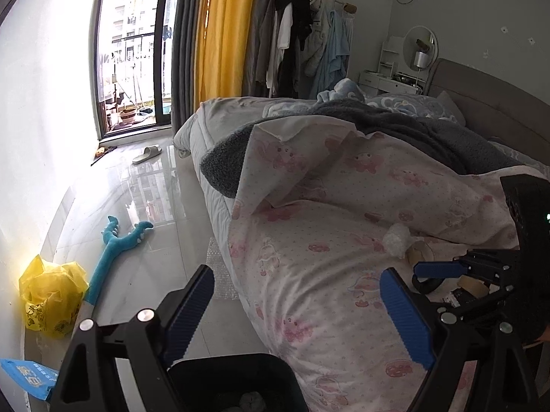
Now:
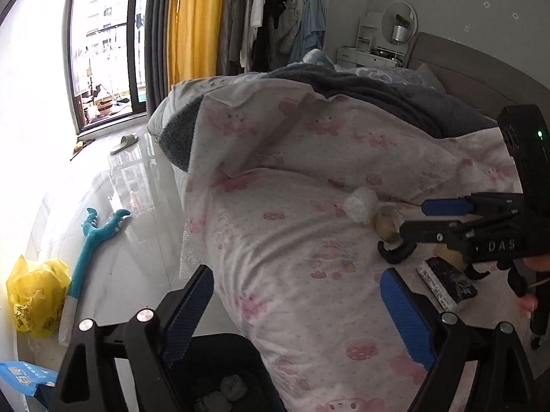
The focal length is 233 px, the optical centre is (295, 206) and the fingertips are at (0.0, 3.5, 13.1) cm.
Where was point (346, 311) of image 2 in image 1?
[386, 335]
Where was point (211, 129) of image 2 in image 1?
[261, 160]
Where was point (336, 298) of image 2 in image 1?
[377, 324]
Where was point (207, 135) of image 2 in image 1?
[257, 166]
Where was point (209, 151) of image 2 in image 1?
[258, 182]
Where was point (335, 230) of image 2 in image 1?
[374, 263]
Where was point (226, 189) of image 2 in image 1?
[270, 218]
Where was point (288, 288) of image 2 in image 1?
[334, 315]
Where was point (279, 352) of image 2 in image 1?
[321, 372]
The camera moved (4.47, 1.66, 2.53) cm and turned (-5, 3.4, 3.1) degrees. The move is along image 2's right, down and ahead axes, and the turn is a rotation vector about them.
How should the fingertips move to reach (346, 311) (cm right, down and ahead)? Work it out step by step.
Same point in image 1: (386, 335)
Lens distortion: too large to triangulate
Depth ≈ 20.5 cm
Right of the camera ≈ 4.9 cm
Down from the camera ≈ 10.2 cm
From the fingertips = (right, down, depth) - fingertips = (4.9, 10.2, 20.5) - (0.0, 3.5, 13.1) = (4.9, 6.7, 7.4) cm
Between the fingers? no
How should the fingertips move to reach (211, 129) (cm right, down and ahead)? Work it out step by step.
Same point in image 1: (261, 160)
Lens distortion: too large to triangulate
Depth ≈ 30.3 cm
Right of the camera ≈ -12.0 cm
Down from the camera ≈ -10.9 cm
From the fingertips = (right, down, depth) - fingertips = (-12.0, -10.9, 30.3) - (0.0, 3.5, 13.1) = (-12.0, -14.4, 17.2) cm
Between the fingers? no
